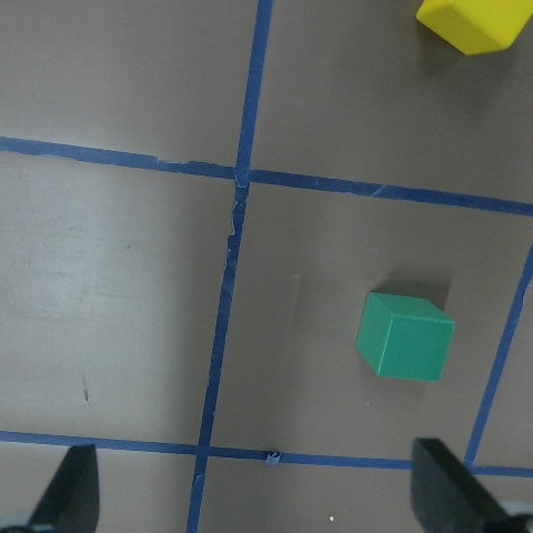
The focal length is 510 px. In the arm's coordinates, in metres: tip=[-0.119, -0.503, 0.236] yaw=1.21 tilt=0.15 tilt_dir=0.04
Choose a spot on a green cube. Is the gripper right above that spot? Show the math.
Green cube: at (405, 333)
Where the gripper would land: (209, 264)
Gap right in the image ≈ 0.137 m
Gap up in the image ≈ -0.046 m
Image right, in the arm's axes = (cos(yaw), sin(yaw)) = (cos(1.21), sin(1.21)) = (0.353, 0.936)
Image up, in the arm's axes = (-sin(yaw), cos(yaw)) = (-0.936, 0.353)
Move = gap right × image right + gap up × image up = 0.137 × (0.353, 0.936) + (-0.046) × (-0.936, 0.353) = (0.091, 0.112) m
Goal = tip + move = (-0.119, -0.503) + (0.091, 0.112) = (-0.028, -0.391) m
Length of the move = √(0.091² + 0.112²) = 0.144 m
Lined up (within 0.02 m)? 0.144 ≥ 0.02, so no
